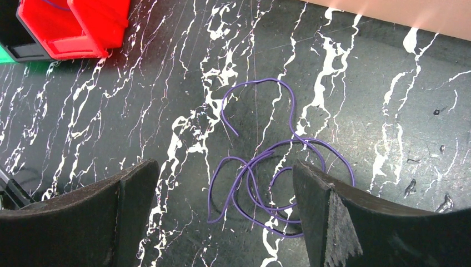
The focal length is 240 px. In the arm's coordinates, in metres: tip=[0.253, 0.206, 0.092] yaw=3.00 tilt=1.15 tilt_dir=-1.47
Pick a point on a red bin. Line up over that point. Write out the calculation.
Red bin: at (92, 29)
Spot straight below the gripper: (267, 171)
Offset right in the picture ≈ -0.198 m
Offset up in the picture ≈ 0.177 m
Picture right, in the arm's axes = (cos(yaw), sin(yaw)) = (cos(3.00), sin(3.00)) = (-0.990, 0.141)
Picture up, in the arm's axes = (-sin(yaw), cos(yaw)) = (-0.141, -0.990)
Move = offset right * picture right + offset up * picture up = -0.198 * (-0.990, 0.141) + 0.177 * (-0.141, -0.990) = (0.171, -0.203) m
Target = tip + move = (0.253, 0.206) + (0.171, -0.203) = (0.424, 0.003) m
Distance to move = sqrt(0.171^2 + (-0.203)^2) = 0.265 m
Already lined up (within 0.02 m)? 0.265 >= 0.02, so no
